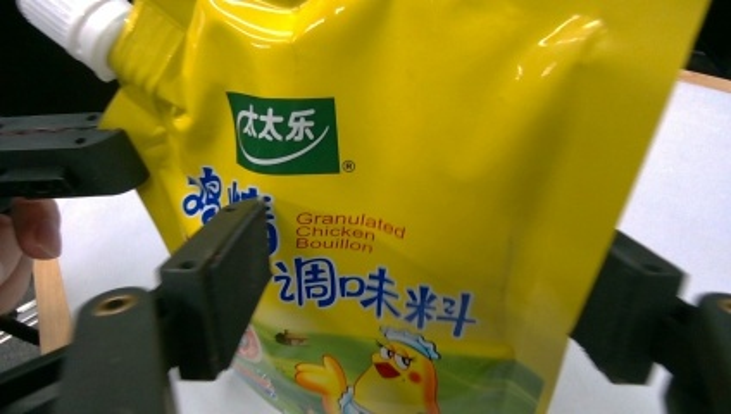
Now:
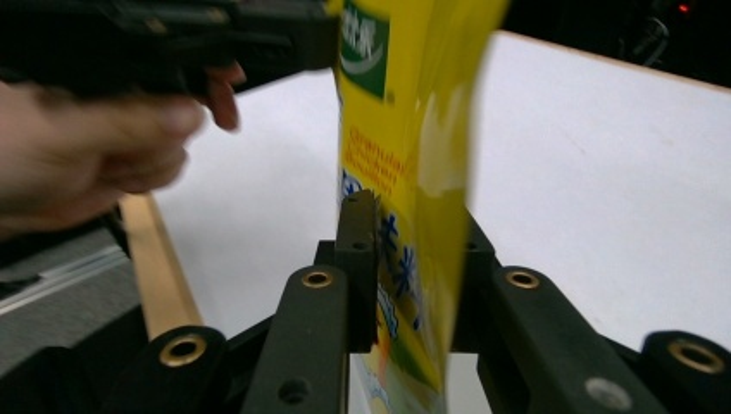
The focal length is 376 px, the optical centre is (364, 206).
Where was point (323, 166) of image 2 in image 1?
hidden
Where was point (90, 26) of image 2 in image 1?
out of view
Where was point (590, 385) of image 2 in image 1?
on the gripper
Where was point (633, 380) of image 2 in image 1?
on the gripper
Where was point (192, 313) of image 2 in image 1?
out of view
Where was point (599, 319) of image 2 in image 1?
out of view
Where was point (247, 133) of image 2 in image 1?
hidden
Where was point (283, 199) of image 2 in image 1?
hidden
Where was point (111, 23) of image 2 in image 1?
out of view
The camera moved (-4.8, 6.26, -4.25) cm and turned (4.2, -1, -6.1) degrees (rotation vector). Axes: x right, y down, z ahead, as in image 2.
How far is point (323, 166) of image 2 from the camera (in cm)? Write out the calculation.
In image 1: hidden, so can't triangulate
Depth: about 33.8 cm
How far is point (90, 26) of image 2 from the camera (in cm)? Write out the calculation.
In image 1: out of view, so can't triangulate
Depth: about 12.4 cm
